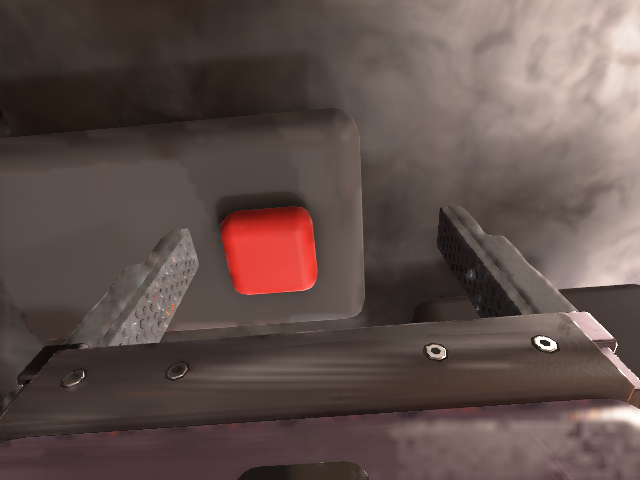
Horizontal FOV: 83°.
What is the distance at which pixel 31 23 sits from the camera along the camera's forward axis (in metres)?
0.23

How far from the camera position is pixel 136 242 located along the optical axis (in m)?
0.23

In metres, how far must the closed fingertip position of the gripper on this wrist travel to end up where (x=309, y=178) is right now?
0.06

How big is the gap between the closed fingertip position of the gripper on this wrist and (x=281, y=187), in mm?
62

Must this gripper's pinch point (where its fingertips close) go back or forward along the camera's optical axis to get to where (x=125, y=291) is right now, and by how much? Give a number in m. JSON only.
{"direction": "back", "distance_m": 0.045}

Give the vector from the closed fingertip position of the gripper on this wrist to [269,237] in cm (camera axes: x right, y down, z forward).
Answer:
(-2.7, 0.0, 4.1)

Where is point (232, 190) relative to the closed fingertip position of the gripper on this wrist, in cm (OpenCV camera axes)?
(-5.0, -2.8, 5.1)

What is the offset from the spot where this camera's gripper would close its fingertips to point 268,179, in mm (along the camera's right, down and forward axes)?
(-28, -34, 48)

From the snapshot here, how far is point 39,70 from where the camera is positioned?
0.24 metres

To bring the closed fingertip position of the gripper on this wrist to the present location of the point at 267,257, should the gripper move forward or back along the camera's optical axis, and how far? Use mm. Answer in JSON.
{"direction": "forward", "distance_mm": 48}

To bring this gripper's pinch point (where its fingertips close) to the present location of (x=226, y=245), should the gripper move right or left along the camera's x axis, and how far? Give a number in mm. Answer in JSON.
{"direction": "left", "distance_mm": 52}

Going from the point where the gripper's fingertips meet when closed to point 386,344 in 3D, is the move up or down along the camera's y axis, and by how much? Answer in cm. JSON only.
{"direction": "down", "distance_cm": 2.2}

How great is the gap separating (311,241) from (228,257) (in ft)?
0.17

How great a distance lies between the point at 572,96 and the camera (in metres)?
0.25

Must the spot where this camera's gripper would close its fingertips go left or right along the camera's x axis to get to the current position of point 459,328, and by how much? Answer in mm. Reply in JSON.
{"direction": "right", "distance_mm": 31}

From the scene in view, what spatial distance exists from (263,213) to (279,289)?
0.162 feet

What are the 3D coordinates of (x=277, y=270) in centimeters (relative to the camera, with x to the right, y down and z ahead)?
(-2.6, 1.8, 21.6)

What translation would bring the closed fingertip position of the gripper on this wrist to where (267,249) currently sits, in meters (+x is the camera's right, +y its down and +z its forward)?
(-0.028, 0.007, 0.045)

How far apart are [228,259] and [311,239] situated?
0.169 feet

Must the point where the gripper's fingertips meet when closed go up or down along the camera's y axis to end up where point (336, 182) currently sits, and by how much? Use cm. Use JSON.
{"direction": "up", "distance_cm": 3.3}
